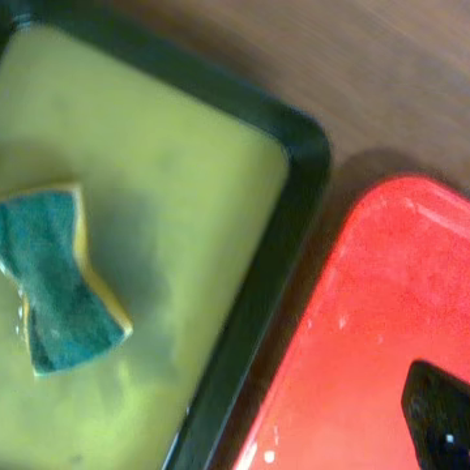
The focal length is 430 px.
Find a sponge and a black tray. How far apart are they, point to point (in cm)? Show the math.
Sponge: at (33, 226), depth ≈ 20.6 cm
Black tray: at (178, 67), depth ≈ 22.5 cm
Gap across the image ≈ 11.0 cm
Depth gap = 22.5 - 20.6 = 1.9 cm
Distance = √(gap across the image² + depth gap²) = √(11.0² + 1.9²) = 11.2 cm
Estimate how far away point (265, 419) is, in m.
0.271
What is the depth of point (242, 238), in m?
0.258
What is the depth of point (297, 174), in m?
0.253
